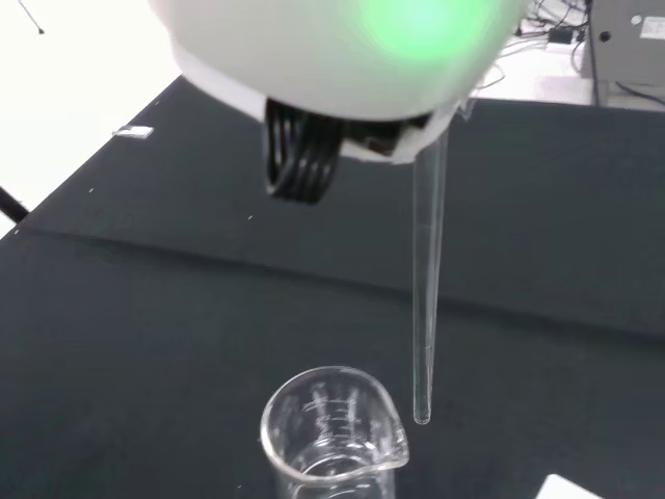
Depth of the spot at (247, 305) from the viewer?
approximately 52.6 cm
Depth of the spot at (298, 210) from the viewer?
approximately 61.7 cm
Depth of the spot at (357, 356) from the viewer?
approximately 47.8 cm
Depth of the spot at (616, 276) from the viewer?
approximately 52.1 cm
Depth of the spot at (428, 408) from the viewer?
approximately 43.5 cm
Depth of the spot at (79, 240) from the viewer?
approximately 60.8 cm
